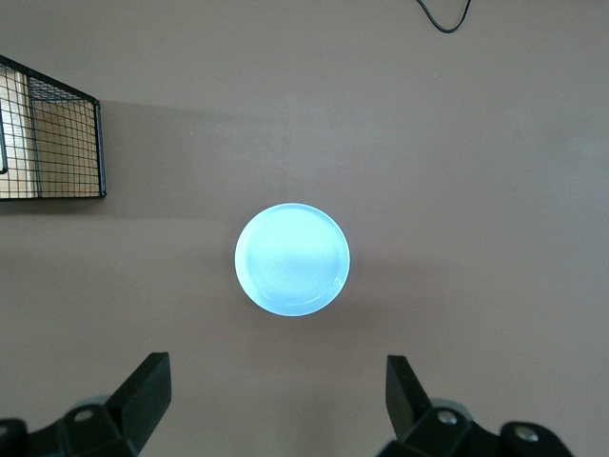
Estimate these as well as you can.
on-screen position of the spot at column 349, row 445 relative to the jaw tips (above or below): below
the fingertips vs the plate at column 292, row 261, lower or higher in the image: lower
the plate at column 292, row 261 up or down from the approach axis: down
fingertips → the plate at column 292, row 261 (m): 0.446
